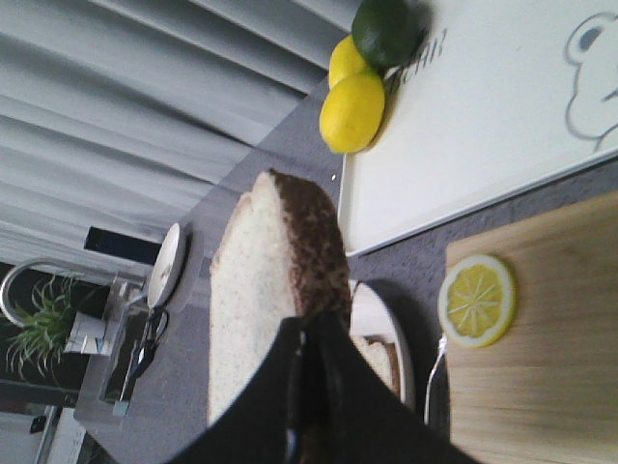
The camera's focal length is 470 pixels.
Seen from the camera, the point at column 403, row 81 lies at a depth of 48.4 centimetres.
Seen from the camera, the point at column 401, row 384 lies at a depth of 31.3 centimetres.
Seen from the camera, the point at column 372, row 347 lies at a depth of 35.0 centimetres.
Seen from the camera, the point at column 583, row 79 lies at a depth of 29.7 centimetres.
